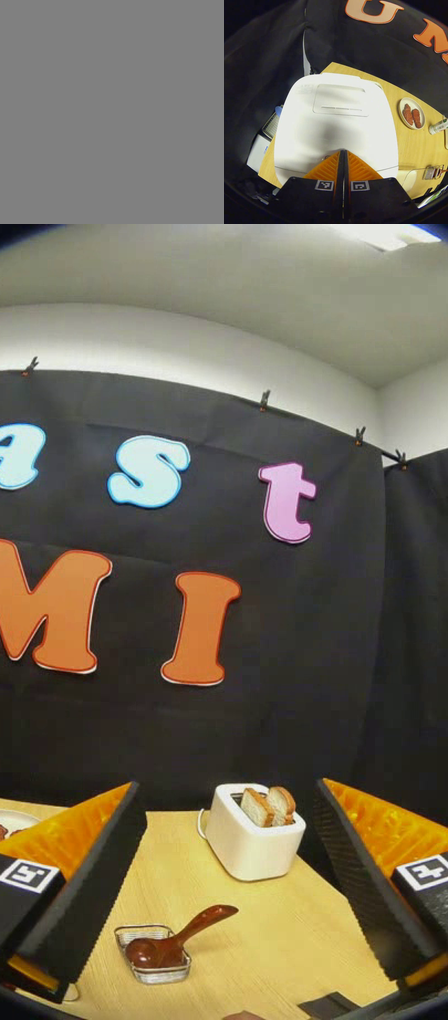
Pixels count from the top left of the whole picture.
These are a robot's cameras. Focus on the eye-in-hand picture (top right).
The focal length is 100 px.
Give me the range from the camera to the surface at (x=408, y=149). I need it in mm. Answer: 322 mm.
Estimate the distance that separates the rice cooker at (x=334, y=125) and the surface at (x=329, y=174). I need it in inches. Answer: 3.5 in.
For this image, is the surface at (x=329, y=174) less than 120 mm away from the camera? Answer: Yes.
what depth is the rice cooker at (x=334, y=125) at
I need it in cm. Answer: 15.2 cm.
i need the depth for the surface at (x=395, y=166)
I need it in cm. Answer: 11.7 cm.
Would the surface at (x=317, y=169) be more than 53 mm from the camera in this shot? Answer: Yes.
